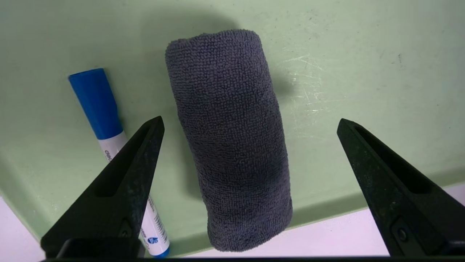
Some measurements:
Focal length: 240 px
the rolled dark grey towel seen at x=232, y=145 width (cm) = 5.1
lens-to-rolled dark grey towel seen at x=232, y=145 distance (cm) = 11.2
